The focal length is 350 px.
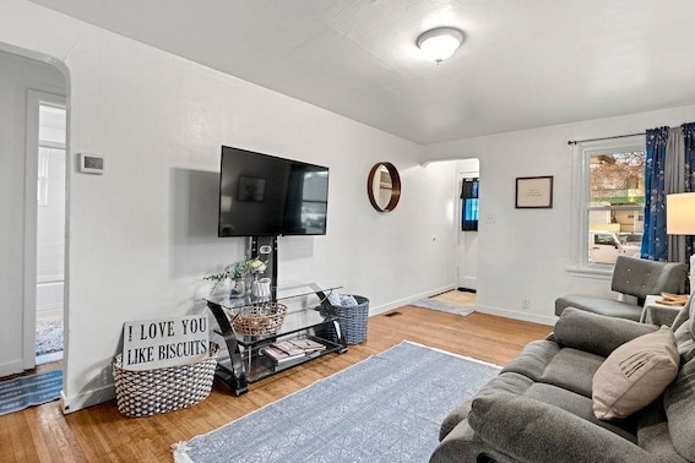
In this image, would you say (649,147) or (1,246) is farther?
(649,147)

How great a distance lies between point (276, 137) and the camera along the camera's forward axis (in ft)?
10.4

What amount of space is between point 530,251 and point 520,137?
142cm

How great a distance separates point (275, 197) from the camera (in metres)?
2.86

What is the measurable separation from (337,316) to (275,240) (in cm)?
94

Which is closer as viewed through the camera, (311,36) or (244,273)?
(311,36)

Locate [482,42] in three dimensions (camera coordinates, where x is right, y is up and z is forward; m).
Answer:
(0.85, 1.20, 2.17)

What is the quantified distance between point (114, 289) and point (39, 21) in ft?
5.27

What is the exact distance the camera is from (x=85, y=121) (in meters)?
2.14

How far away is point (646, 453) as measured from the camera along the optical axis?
90 centimetres

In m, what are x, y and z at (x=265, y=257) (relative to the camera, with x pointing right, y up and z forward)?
(-0.71, -0.23, 3.04)

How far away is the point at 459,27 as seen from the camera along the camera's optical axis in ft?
6.65

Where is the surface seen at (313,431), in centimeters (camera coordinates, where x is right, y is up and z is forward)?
(-19, -112, 199)

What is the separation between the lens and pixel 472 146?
185 inches

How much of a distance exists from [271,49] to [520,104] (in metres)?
2.40

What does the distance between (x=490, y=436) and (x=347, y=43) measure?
7.35 feet

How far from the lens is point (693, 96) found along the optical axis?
9.99 feet

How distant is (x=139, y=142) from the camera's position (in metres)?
2.35

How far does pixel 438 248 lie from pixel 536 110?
2.64 m

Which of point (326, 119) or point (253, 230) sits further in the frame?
point (326, 119)

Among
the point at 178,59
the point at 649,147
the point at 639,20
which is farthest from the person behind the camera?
the point at 649,147

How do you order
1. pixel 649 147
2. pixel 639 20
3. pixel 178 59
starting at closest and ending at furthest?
pixel 639 20
pixel 178 59
pixel 649 147

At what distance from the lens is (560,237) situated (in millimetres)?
4059
